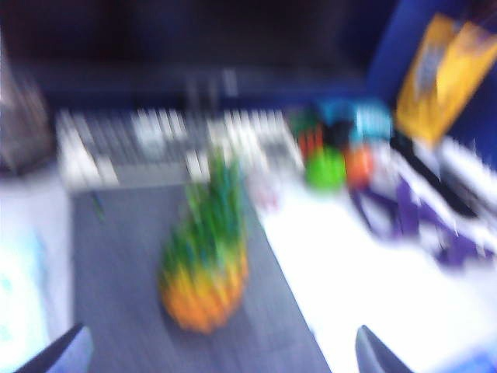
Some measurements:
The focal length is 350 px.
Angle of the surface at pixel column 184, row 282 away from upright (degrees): 17
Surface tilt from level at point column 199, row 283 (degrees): 72
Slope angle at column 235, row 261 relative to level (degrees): 65
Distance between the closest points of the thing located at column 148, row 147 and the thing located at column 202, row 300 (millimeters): 193
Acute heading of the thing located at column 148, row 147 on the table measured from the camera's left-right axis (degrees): 22
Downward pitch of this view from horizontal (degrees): 40
